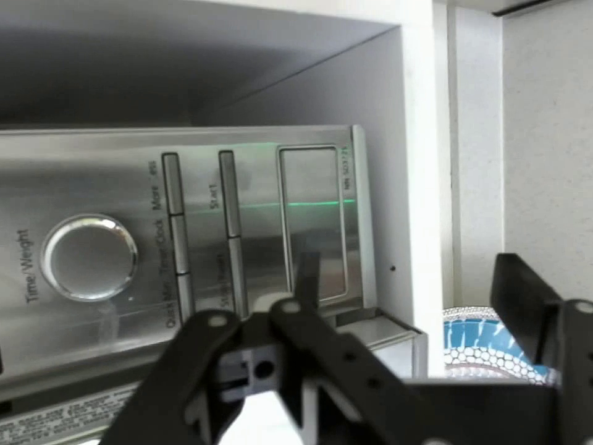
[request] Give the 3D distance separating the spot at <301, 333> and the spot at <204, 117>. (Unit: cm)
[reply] 40.3
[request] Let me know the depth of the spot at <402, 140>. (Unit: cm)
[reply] 20.9
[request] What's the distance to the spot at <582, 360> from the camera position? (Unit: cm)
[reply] 8.9
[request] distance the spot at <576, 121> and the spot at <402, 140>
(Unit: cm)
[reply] 56.4
